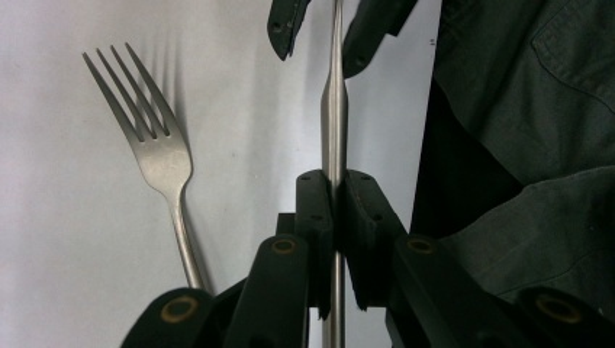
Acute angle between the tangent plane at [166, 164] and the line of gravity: 89 deg
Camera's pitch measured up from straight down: 6 deg
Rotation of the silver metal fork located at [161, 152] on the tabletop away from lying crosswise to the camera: 67 deg
